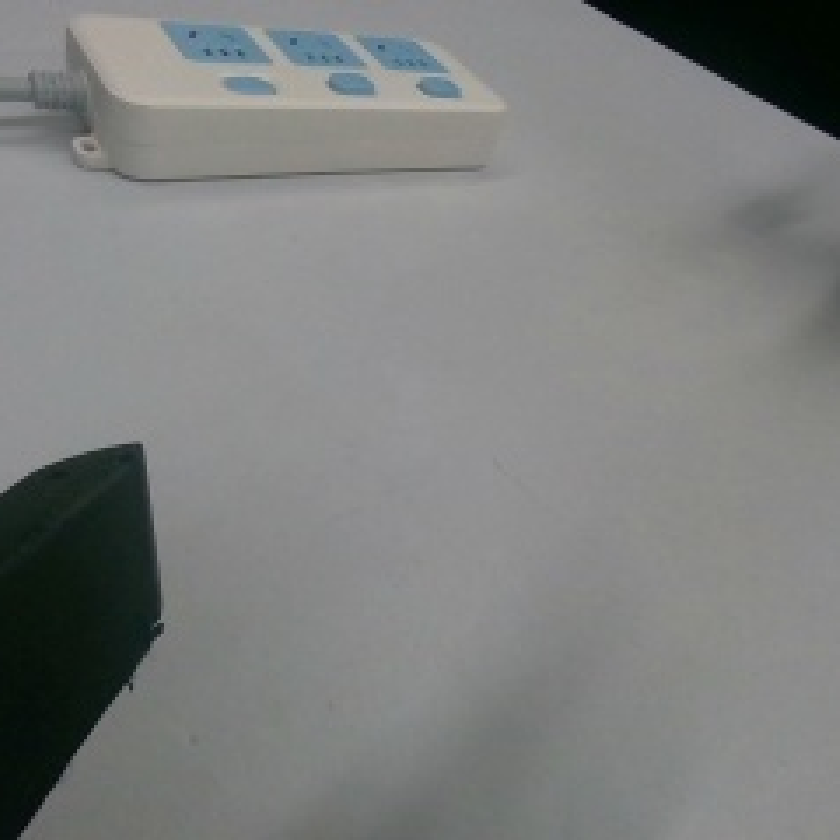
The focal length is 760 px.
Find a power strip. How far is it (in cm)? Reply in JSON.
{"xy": [225, 99], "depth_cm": 25.9}
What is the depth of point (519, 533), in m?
0.20
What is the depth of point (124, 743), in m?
0.14
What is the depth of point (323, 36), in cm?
32.1
